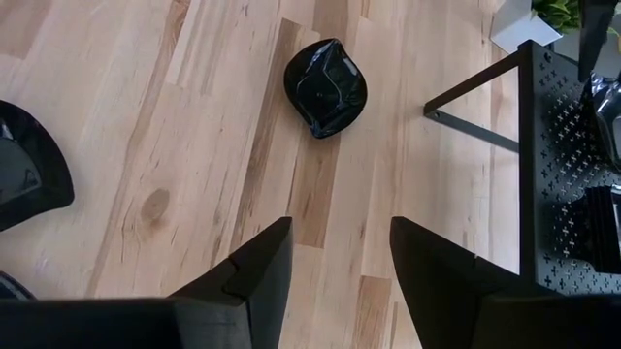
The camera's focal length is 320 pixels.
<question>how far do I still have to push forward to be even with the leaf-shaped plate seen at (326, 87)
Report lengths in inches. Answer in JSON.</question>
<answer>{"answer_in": 8.8}</answer>
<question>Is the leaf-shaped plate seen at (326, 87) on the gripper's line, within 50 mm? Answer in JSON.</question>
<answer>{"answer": true}</answer>
